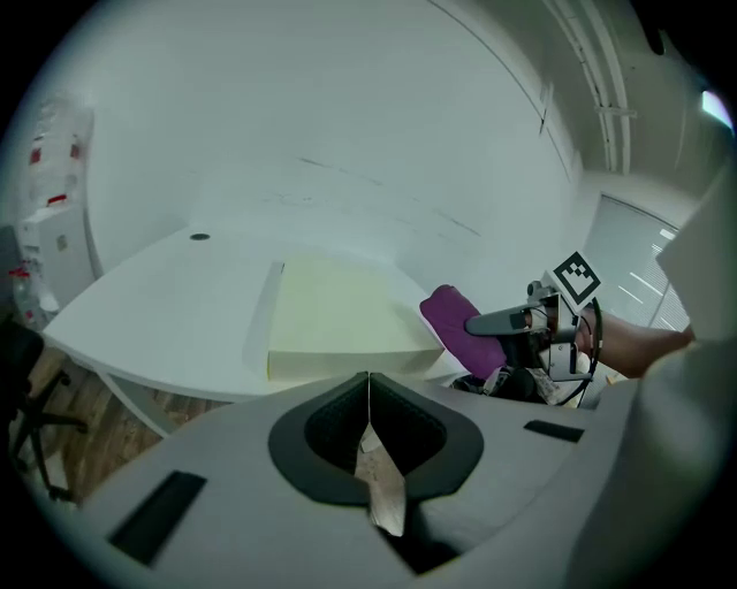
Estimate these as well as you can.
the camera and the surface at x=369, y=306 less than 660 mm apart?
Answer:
Yep
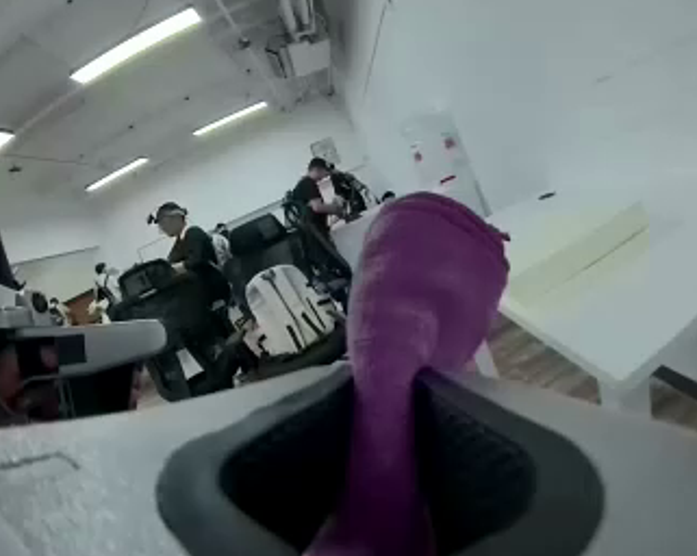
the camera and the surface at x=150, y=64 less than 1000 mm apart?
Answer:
Nope
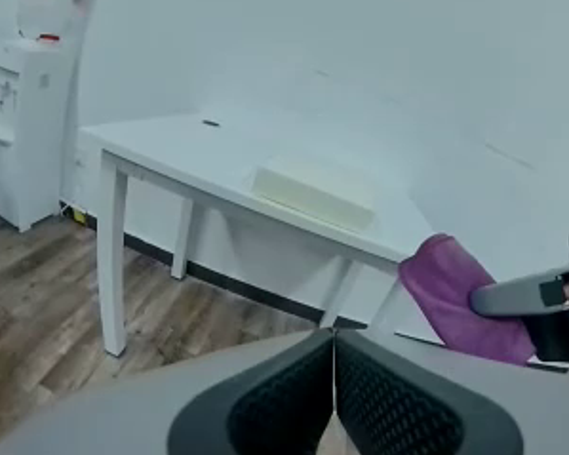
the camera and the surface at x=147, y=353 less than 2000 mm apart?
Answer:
Yep
